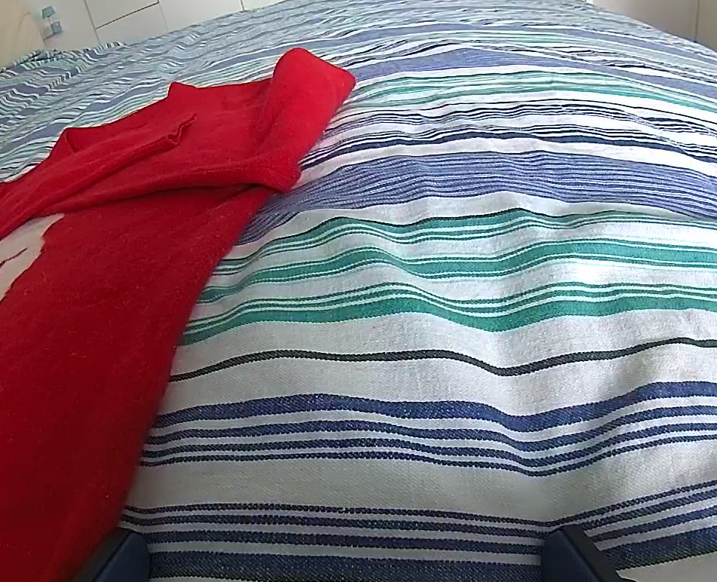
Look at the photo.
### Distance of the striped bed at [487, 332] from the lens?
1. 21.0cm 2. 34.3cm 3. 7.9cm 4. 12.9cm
4. 12.9cm

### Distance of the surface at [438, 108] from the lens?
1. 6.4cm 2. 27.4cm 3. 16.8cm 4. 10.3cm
2. 27.4cm

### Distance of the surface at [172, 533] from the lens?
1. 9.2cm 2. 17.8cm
1. 9.2cm

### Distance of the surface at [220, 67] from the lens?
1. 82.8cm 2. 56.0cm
2. 56.0cm

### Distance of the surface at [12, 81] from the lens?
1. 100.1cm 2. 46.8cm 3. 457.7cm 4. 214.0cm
1. 100.1cm

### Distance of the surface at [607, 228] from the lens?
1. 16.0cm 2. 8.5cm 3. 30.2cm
1. 16.0cm

